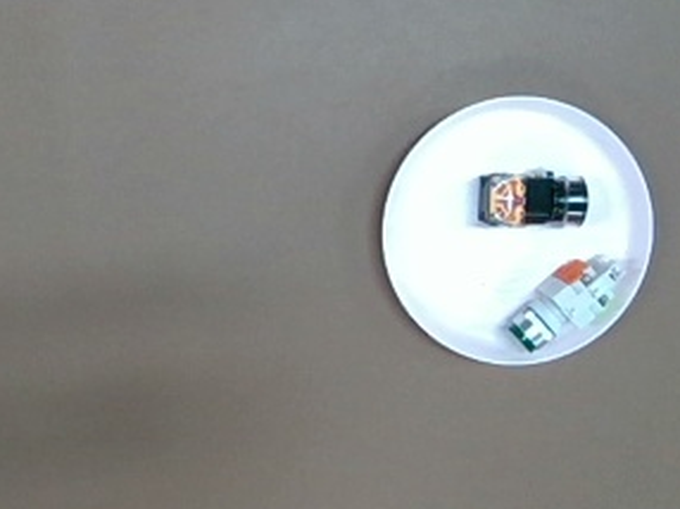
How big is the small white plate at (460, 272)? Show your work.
True span ≈ 18.6 cm
Opposite edges: (383, 231), (652, 231)
Span in the image = 652 - 383 = 269 px
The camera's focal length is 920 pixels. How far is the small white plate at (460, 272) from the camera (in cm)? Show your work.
Distance = focal length × true span / span in the image = 920 × 18.6 / 269 = 63.6 cm
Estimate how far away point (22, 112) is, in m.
0.643
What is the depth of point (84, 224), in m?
0.649
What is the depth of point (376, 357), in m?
0.656
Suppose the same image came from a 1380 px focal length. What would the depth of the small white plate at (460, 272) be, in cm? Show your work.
Distance = focal length × true span / span in the image = 1380 × 18.6 / 269 = 95.4 cm
